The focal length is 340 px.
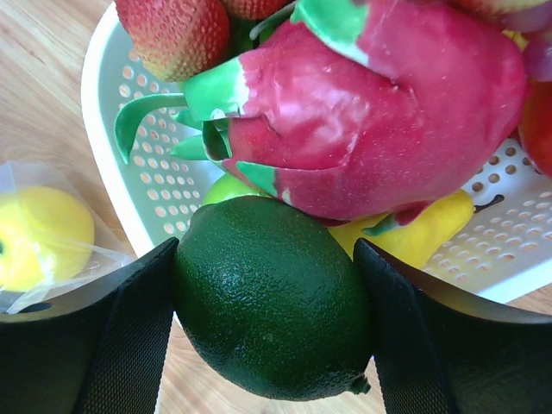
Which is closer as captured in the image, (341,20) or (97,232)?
(341,20)

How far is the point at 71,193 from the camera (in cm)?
27.1

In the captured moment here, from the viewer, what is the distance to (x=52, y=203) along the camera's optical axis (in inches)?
9.63

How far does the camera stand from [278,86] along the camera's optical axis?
111 mm

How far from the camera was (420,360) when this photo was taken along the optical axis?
0.09m

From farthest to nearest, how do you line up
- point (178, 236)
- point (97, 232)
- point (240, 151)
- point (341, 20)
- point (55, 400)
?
point (97, 232) → point (178, 236) → point (240, 151) → point (341, 20) → point (55, 400)

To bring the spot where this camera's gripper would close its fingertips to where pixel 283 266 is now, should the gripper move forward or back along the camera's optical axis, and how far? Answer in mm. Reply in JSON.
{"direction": "back", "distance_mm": 41}

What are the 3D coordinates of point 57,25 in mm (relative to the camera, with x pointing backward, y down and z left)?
(-299, -163, 195)

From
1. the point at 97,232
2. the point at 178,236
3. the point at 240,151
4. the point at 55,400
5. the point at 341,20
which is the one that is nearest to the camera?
the point at 55,400

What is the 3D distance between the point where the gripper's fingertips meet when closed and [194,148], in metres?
0.09

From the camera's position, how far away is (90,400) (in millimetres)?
78

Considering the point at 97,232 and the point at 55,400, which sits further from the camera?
the point at 97,232

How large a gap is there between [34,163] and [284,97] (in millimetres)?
269

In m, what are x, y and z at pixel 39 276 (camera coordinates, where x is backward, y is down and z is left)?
(-0.220, 0.047, 0.155)

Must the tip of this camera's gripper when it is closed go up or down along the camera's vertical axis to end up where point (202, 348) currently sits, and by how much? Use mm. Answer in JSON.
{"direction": "down", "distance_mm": 28}

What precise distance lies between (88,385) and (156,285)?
1.71 inches

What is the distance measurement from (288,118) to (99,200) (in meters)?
0.23

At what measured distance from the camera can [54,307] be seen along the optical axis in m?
0.07

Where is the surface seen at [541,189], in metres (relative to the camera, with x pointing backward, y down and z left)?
(-0.209, -0.010, -0.171)

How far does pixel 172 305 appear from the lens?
5.16 inches

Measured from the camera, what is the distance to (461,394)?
7.1 centimetres

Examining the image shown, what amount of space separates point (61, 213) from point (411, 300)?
24.6cm

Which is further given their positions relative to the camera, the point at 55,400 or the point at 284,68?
the point at 284,68

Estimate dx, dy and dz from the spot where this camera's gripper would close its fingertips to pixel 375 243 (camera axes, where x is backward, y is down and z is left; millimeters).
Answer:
(-17, -1, -52)

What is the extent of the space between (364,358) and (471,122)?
0.08 m

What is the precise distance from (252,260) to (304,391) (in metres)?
0.04

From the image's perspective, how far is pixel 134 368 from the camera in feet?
0.32
